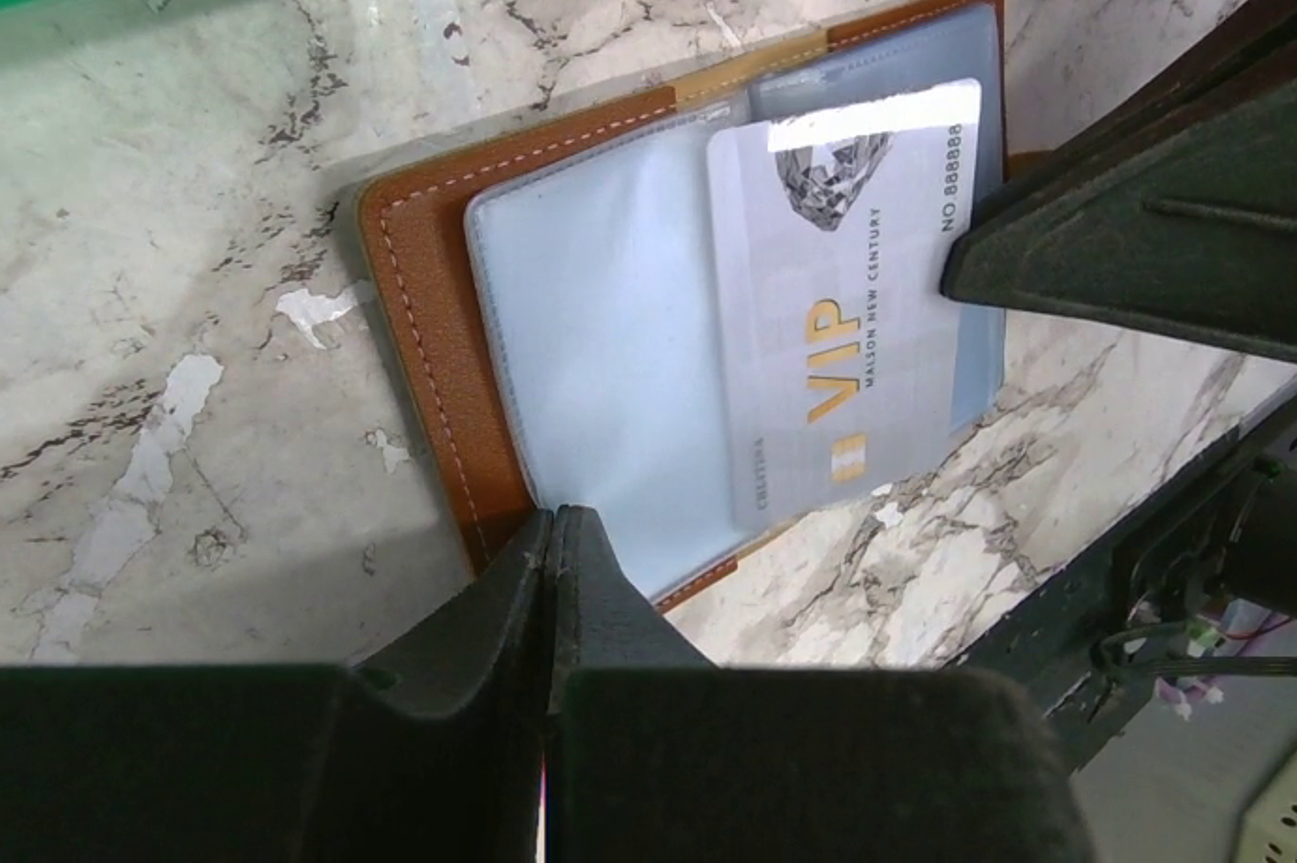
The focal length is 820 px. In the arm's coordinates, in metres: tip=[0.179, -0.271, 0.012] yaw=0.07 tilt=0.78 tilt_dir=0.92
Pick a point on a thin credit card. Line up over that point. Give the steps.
Thin credit card: pixel (838, 182)
Where the gripper would land: (541, 513)
Offset right in the image ~ 0.052 m
Offset up in the image ~ 0.059 m
Image right, in the arm's axes = (cos(yaw), sin(yaw)) = (cos(0.07), sin(0.07)) = (0.998, 0.070)
Image up, in the arm's axes = (-sin(yaw), cos(yaw)) = (-0.070, 0.998)
Move = offset right * image right + offset up * image up = 0.052 * (0.998, 0.070) + 0.059 * (-0.070, 0.998) = (0.048, 0.063) m
Target = tip + move = (0.179, -0.271) + (0.048, 0.063) = (0.227, -0.208) m
Distance to move = sqrt(0.048**2 + 0.063**2) = 0.079 m
Already lined up (within 0.02 m)? 0.079 >= 0.02, so no
